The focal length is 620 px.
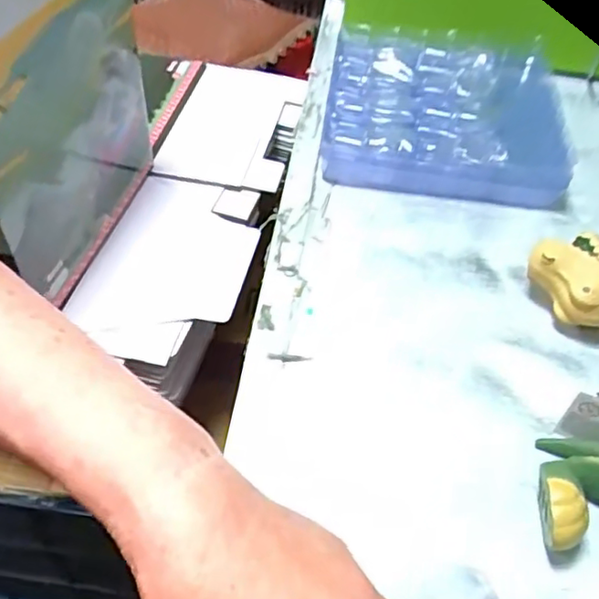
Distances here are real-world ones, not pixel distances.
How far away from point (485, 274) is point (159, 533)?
348mm

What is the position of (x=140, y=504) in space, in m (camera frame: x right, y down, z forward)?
(-0.055, 0.071, 0.214)

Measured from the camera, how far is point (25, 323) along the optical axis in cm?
25.2

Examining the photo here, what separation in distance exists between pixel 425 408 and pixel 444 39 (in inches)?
16.52

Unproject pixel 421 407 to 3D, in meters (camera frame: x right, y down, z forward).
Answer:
(0.080, 0.071, 0.406)

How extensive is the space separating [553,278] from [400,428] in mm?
158

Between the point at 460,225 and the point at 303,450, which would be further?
the point at 460,225

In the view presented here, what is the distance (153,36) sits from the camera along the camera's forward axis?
1.089 meters

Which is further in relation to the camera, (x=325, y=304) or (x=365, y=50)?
(x=365, y=50)

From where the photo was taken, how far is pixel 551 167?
1.708ft

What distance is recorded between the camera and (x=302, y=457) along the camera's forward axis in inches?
15.30

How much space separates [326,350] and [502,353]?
124 millimetres

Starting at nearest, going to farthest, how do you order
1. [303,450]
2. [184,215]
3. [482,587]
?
[482,587]
[303,450]
[184,215]

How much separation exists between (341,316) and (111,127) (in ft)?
0.811

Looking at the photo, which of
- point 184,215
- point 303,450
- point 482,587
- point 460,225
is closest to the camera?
point 482,587

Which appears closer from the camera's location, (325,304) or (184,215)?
(325,304)

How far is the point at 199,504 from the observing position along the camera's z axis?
0.222 m

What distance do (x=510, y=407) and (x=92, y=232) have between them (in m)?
0.347

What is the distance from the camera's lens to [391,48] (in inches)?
25.22

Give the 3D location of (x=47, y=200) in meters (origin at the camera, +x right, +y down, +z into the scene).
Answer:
(-0.181, -0.071, 0.445)

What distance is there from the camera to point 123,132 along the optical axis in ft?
1.768

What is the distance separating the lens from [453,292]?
1.562 feet

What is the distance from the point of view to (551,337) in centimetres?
44.8
